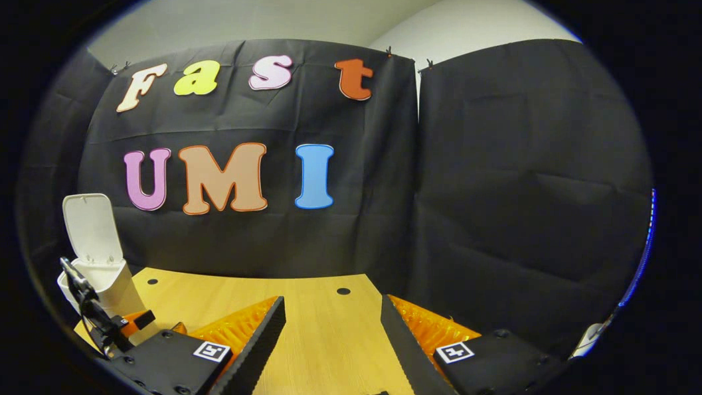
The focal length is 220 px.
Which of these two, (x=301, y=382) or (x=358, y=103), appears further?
(x=358, y=103)

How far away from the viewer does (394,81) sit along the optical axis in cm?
92.4

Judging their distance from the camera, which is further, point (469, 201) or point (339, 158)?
point (339, 158)

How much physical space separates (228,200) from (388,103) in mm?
836

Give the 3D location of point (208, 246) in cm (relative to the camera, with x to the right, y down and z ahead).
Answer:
(-59.8, 22.1, 75.5)

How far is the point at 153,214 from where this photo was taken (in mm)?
658

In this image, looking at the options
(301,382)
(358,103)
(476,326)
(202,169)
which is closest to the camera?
(301,382)

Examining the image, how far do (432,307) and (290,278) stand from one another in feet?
2.200

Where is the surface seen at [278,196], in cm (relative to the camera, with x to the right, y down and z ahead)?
(-28.4, -1.1, 83.3)

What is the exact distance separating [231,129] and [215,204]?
0.354 metres

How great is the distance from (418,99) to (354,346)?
117.9cm

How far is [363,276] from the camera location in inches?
37.54

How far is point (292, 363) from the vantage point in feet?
1.227

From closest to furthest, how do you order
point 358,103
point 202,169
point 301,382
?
point 301,382 → point 202,169 → point 358,103

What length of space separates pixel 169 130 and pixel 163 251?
0.623 meters

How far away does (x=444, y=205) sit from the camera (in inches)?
33.18

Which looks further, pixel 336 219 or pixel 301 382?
pixel 336 219

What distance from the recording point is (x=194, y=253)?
73.5 centimetres

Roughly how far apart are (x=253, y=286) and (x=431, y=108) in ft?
3.840

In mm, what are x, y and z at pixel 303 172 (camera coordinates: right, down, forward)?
(-187, -115, 855)

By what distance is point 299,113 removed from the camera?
0.825 meters

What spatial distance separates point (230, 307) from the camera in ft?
1.879

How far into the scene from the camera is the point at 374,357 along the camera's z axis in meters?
0.420
